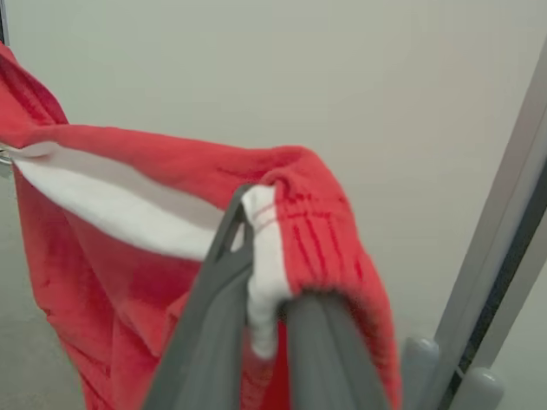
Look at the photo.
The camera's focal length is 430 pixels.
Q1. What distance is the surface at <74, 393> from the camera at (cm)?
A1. It's about 25.5 cm away.

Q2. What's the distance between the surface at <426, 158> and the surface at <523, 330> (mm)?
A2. 205 mm

